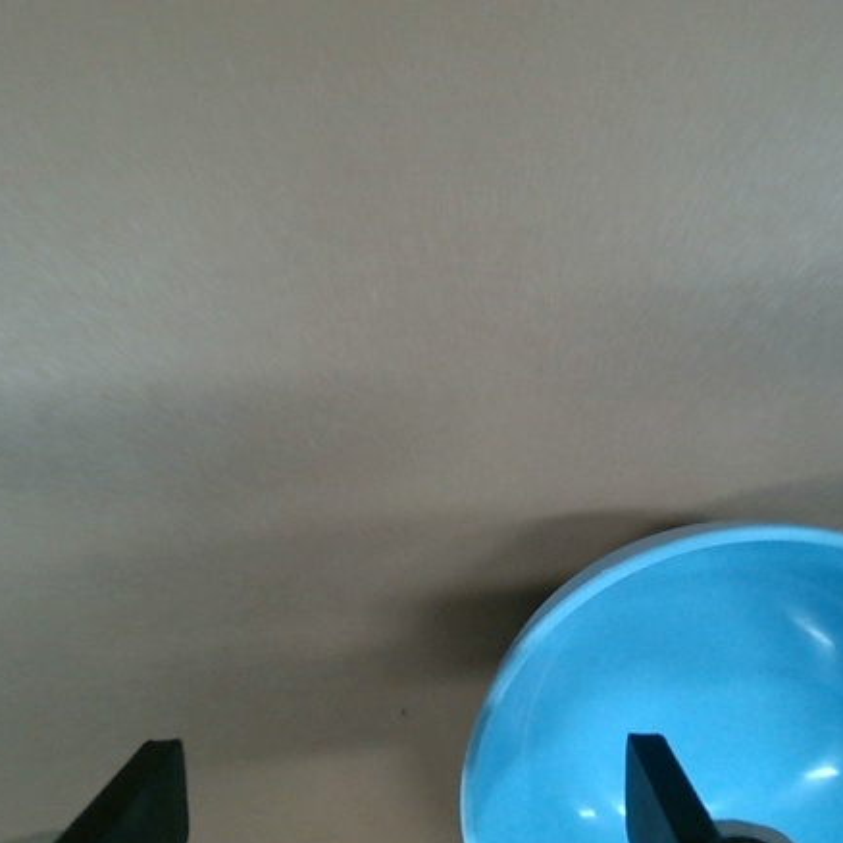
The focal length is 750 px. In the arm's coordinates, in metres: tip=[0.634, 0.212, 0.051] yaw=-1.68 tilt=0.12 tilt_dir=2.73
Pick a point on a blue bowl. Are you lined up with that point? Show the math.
Blue bowl: pixel (842, 703)
Going straight down, the gripper lands at: (429, 636)
Gap right in the image ~ 0.119 m
Gap up in the image ~ -0.016 m
Image right, in the arm's axes = (cos(yaw), sin(yaw)) = (cos(-1.68), sin(-1.68)) = (-0.109, -0.994)
Image up, in the arm's axes = (-sin(yaw), cos(yaw)) = (0.994, -0.109)
Move = gap right * image right + gap up * image up = 0.119 * (-0.109, -0.994) + (-0.016) * (0.994, -0.109) = (-0.029, -0.117) m
Goal = tip + move = (0.634, 0.212) + (-0.029, -0.117) = (0.605, 0.095) m
Distance to move = sqrt((-0.029)**2 + (-0.117)**2) = 0.121 m
Lined up (within 0.02 m)? 0.121 >= 0.02, so no
